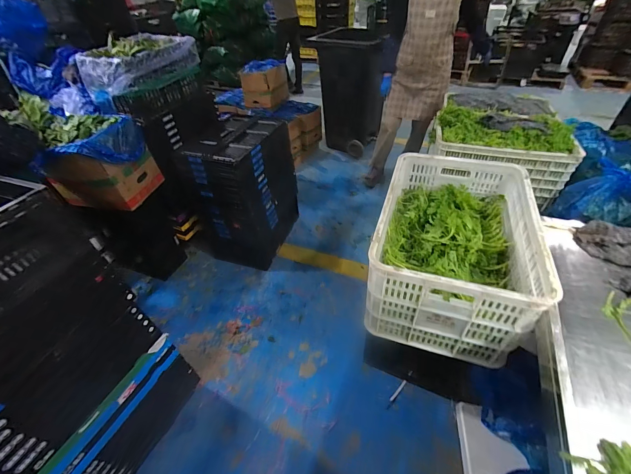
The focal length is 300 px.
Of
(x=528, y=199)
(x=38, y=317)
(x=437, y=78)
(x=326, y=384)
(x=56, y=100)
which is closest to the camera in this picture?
(x=38, y=317)

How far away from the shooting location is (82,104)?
1.554 metres

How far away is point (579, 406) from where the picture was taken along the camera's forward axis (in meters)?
0.543

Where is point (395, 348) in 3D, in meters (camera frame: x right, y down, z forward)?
(0.383, 0.536, 1.442)

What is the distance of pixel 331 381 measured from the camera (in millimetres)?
1403

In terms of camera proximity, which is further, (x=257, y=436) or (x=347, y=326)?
(x=347, y=326)

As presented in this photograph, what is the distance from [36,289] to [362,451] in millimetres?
1207

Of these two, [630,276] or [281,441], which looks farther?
[281,441]

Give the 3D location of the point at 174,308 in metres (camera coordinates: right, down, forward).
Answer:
(-0.815, 0.411, 1.734)

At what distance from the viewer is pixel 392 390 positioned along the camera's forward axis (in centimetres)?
135.1

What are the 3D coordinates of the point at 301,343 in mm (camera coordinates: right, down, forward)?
(-73, 556, 1563)

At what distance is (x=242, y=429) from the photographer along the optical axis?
1.275 metres

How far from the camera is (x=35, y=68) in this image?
5.291 ft

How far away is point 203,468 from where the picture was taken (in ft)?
3.886

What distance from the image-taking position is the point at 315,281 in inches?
72.41

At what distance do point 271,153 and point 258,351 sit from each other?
3.492ft

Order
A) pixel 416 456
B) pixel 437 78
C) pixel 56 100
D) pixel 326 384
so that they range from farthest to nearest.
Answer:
pixel 437 78
pixel 56 100
pixel 326 384
pixel 416 456

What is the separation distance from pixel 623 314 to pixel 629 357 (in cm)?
10.4

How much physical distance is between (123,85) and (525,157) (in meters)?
1.912

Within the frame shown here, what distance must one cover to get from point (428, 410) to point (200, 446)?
37.69 inches

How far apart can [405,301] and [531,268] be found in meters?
0.331

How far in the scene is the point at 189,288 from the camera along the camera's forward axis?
6.034 ft

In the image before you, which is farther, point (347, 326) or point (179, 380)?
point (347, 326)
